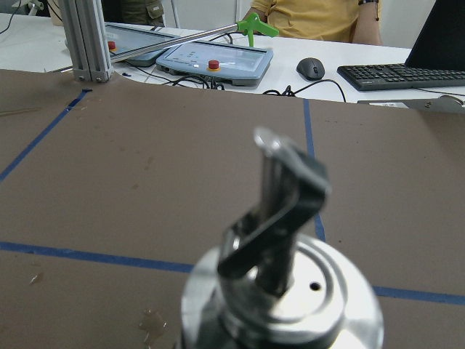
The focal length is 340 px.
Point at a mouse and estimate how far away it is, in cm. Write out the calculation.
Location: (310, 68)
Edges: (303, 77), (319, 61)
Apparent span = √((319 − 303)² + (77 − 61)²) = 23 px
True span ≈ 6.8 cm
Depth = focal length × true span / apparent span = 340 × 6.8 / 23 = 100.5 cm
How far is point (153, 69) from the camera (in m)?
0.944
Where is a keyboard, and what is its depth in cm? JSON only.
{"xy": [381, 76], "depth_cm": 95.3}
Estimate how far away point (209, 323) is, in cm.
17.3
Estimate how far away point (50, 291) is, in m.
0.308
